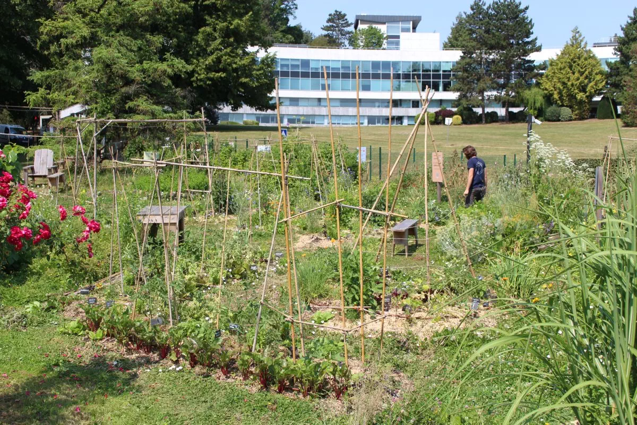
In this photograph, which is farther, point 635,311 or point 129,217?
point 129,217

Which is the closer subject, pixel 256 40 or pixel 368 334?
pixel 368 334

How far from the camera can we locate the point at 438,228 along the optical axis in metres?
9.96

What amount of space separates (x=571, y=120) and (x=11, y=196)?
148 ft

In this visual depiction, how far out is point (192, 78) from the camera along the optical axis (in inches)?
1152

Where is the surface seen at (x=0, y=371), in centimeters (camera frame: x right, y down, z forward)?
(-241, 120, 452)

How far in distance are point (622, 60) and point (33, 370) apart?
50105 mm

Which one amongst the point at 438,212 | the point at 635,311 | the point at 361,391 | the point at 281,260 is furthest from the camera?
the point at 438,212

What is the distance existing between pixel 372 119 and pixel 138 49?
35.2 metres

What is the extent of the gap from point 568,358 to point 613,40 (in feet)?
201

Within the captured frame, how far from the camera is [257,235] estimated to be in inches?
381

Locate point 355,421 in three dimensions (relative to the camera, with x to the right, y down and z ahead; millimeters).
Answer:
(220, 1224, 3502)

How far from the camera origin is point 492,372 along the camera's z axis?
13.5 ft

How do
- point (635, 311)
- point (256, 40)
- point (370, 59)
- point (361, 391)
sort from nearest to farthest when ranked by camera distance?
point (635, 311) < point (361, 391) < point (256, 40) < point (370, 59)

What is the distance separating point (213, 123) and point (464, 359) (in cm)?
4091

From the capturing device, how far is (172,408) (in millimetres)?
4023

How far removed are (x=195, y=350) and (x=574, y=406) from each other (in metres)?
3.04

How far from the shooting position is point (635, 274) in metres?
2.32

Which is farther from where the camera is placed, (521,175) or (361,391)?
(521,175)

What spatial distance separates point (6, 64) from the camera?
2320 cm

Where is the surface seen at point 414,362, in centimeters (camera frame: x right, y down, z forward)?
(74, 116, 463)

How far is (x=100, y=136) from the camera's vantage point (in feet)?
56.7

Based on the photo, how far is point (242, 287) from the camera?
674 centimetres
